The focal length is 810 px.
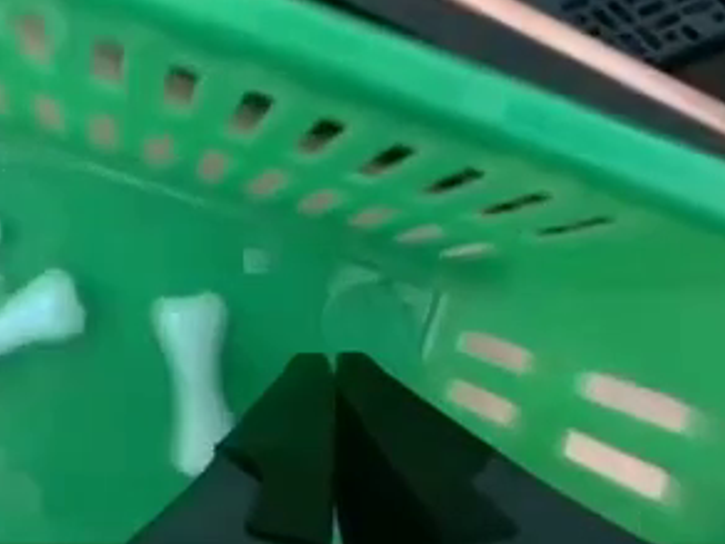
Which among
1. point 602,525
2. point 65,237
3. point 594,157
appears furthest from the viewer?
point 65,237

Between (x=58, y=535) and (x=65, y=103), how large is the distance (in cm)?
7.2

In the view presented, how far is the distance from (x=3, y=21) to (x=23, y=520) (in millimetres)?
84

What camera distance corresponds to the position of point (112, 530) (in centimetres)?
13.3

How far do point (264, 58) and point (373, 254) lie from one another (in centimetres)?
6.7

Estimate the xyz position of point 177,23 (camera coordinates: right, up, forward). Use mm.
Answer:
(-19, 25, 79)

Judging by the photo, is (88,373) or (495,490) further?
(88,373)

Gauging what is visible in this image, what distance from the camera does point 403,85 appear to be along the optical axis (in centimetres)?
8.5

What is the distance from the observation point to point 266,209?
5.44 inches

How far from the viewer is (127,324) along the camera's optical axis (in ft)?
0.436

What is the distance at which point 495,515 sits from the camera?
0.066 meters

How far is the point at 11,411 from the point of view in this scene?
0.128 metres

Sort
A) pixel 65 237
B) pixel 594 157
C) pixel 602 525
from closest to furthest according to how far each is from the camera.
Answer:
pixel 602 525 < pixel 594 157 < pixel 65 237

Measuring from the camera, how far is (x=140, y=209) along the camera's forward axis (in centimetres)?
13.4

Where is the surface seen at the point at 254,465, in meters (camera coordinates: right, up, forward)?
(-0.010, -0.017, 0.071)

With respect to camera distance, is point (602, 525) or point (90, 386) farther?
point (90, 386)

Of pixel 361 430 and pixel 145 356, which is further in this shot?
pixel 145 356

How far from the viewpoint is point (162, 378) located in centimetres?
13.5

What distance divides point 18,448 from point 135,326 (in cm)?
2.8

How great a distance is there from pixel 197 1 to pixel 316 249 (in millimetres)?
69

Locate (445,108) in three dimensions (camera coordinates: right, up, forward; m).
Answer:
(0.008, 0.017, 0.087)

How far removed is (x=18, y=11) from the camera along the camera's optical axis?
0.274 feet

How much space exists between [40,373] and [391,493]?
0.077 meters
